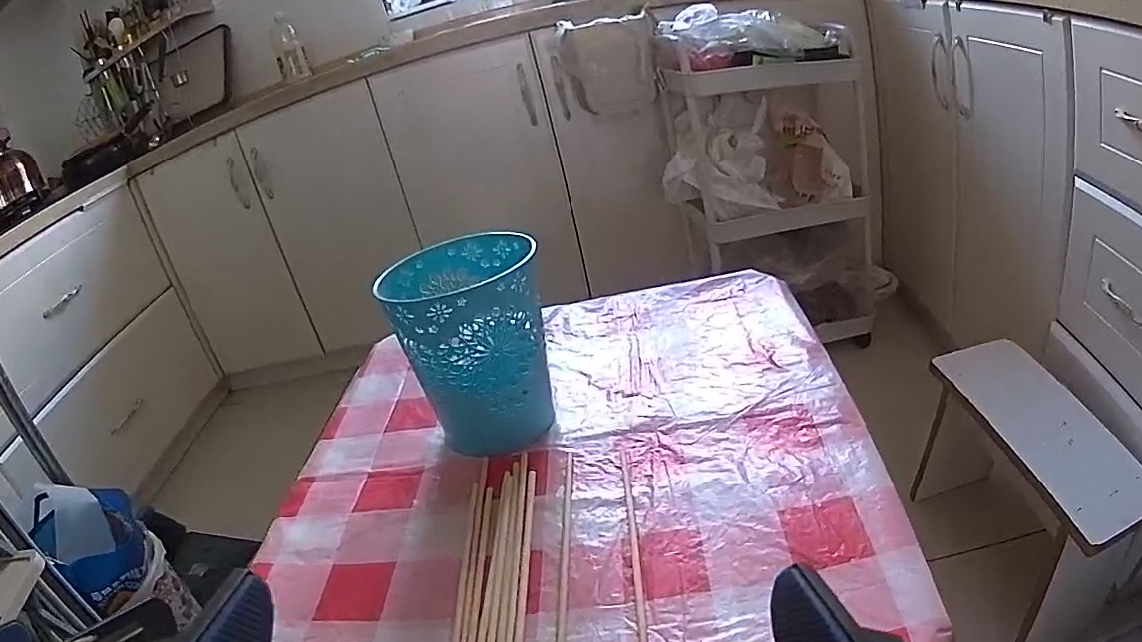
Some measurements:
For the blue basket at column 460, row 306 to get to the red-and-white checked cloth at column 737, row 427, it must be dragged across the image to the right.
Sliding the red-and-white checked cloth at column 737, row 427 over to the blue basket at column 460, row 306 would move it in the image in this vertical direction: up.
